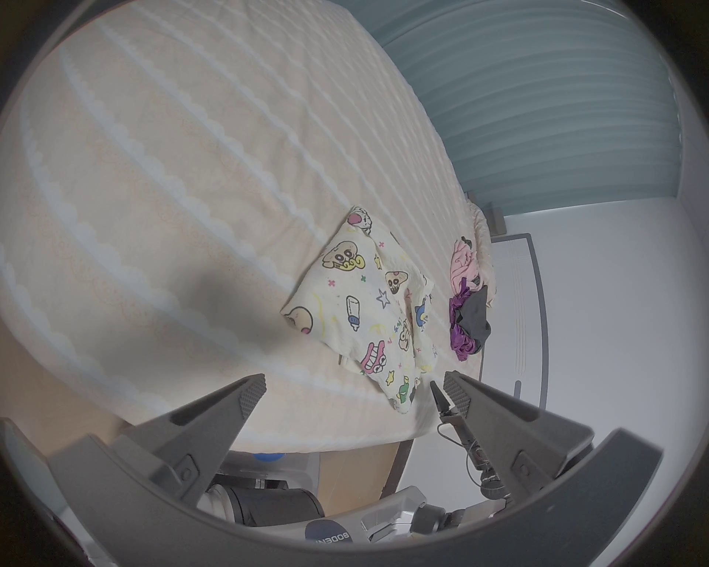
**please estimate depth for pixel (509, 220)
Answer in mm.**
1461 mm from the camera.

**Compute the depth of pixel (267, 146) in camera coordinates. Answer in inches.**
Looks like 7.0 in.

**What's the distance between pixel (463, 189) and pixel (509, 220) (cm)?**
54.9 cm or so.

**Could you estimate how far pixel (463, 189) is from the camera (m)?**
Looks like 1.513 m.

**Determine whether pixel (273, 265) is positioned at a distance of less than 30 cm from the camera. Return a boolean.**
true

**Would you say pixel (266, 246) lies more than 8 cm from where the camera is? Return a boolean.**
true

